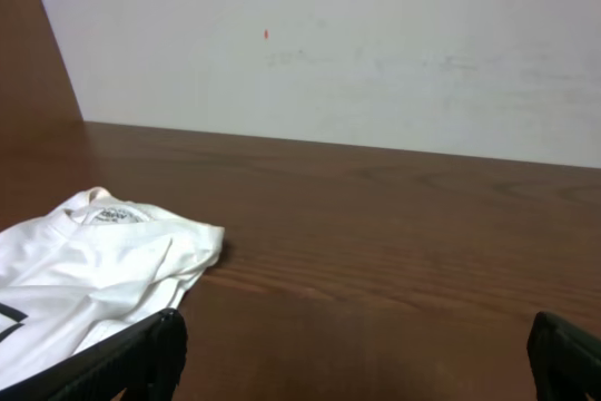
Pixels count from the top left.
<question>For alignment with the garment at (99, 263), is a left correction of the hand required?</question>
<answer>Yes.</answer>
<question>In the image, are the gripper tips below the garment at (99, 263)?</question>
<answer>Yes.</answer>
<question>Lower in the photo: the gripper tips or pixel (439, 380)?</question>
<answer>Pixel (439, 380).</answer>
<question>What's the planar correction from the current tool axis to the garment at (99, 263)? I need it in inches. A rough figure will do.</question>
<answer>8 left / 4 down</answer>
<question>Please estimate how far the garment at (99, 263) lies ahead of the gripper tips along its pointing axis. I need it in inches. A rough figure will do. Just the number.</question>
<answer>7</answer>
